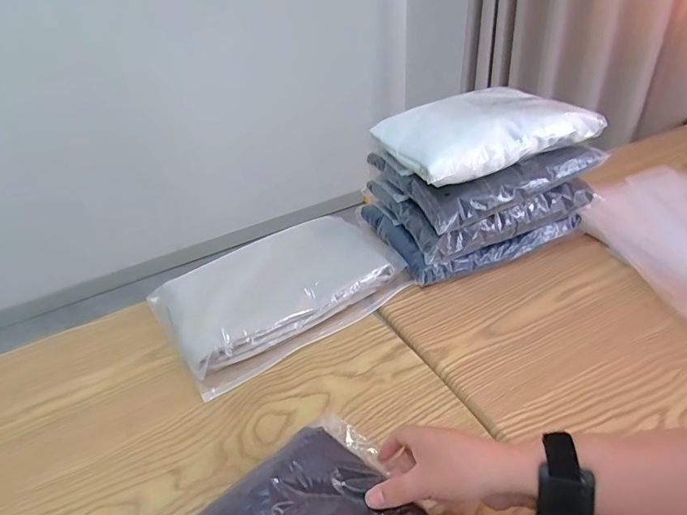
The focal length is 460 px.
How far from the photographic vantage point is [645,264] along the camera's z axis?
0.634 meters

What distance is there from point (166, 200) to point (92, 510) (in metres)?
1.916

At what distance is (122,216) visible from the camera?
7.052 feet

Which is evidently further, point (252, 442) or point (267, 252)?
point (267, 252)

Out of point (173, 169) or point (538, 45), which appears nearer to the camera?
point (538, 45)

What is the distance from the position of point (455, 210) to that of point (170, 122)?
1842mm

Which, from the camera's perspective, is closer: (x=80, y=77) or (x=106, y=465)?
(x=106, y=465)

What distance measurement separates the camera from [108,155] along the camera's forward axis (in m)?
2.033

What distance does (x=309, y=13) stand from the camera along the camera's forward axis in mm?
1996

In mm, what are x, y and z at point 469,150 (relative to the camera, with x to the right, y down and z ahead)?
(159, -135, 565)

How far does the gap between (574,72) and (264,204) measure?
152.6cm

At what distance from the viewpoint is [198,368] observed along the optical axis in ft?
1.814

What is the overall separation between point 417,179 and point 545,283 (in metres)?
0.246

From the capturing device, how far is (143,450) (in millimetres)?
489

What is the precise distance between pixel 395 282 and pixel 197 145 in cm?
176.4

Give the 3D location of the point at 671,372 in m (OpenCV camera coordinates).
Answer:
(0.382, 0.134, 0.506)

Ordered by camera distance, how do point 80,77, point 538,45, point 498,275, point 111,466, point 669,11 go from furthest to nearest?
point 80,77
point 538,45
point 669,11
point 498,275
point 111,466

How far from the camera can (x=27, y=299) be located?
6.538ft

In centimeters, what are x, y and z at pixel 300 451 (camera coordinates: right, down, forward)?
(-3.7, 16.9, 40.1)

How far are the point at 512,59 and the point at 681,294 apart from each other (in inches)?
46.11

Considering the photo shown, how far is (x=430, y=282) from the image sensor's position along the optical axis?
0.661 meters

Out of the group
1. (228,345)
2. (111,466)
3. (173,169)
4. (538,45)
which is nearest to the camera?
(111,466)

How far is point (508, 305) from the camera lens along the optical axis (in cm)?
62.5
